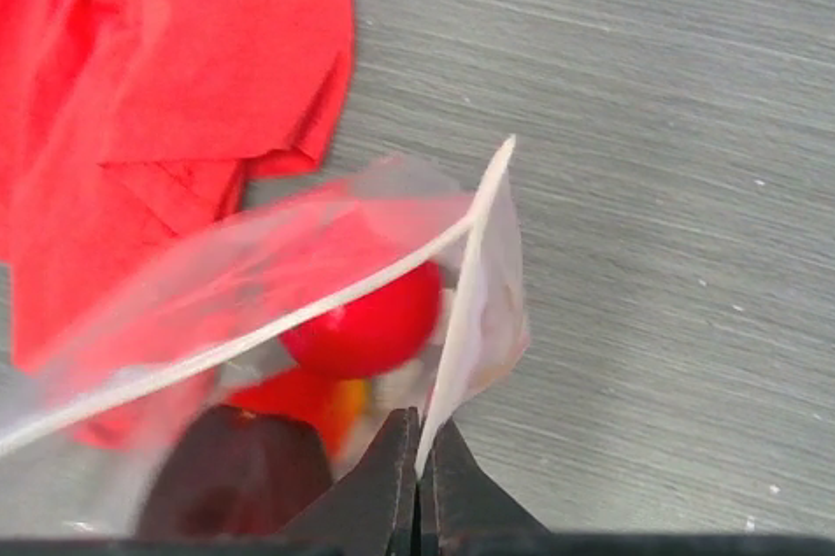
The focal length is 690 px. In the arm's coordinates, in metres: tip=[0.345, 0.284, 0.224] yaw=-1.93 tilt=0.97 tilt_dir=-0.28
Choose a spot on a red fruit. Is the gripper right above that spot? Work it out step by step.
Red fruit: at (371, 335)
Going straight down, the gripper lands at: (469, 416)
Offset right in the image ≈ -0.034 m
Offset up in the image ≈ 0.033 m
Image right, in the arm's axes = (cos(yaw), sin(yaw)) = (cos(-1.93), sin(-1.93)) = (-0.352, -0.936)
Image up, in the arm's axes = (-sin(yaw), cos(yaw)) = (0.936, -0.352)
Move = offset right · image right + offset up · image up = -0.034 · (-0.352, -0.936) + 0.033 · (0.936, -0.352) = (0.043, 0.020) m
Target = tip + move = (0.345, 0.284) + (0.043, 0.020) = (0.388, 0.304) m
Length of the move = √(0.043² + 0.020²) = 0.047 m
Lined up (within 0.02 m)? 0.047 ≥ 0.02, so no
